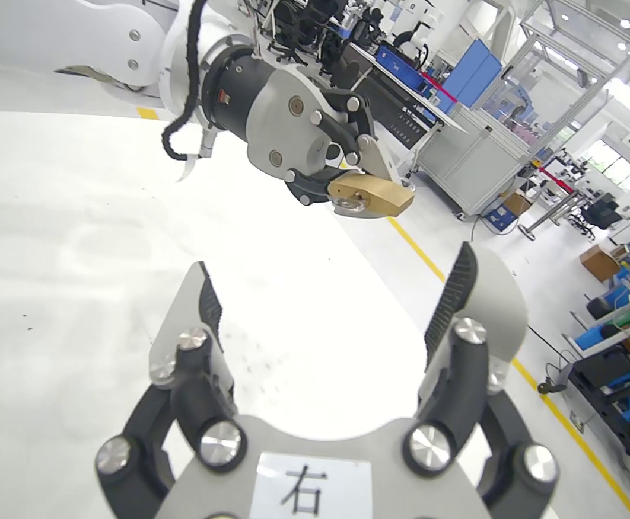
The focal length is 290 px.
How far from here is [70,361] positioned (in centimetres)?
27.7

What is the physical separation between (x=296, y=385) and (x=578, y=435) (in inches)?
96.37

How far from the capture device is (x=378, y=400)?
40.0 cm

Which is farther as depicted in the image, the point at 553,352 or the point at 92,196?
the point at 553,352

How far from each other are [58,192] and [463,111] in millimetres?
3610

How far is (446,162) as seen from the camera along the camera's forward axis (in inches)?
127.00

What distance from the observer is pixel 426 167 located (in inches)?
133.96

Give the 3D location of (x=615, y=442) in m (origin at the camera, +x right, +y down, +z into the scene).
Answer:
(2.205, 1.357, 1.854)

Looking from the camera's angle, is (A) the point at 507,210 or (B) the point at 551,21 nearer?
(B) the point at 551,21

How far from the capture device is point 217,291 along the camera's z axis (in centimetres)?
39.6

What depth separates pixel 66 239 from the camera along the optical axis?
0.348 meters

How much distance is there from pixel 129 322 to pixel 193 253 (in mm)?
129

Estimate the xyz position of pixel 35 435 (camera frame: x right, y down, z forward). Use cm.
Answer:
(-25.0, 15.9, 23.0)

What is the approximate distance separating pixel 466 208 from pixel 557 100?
133.8cm

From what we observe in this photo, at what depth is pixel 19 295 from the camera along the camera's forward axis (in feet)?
0.947

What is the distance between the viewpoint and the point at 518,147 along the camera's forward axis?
106.55 inches

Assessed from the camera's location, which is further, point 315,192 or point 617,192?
point 617,192
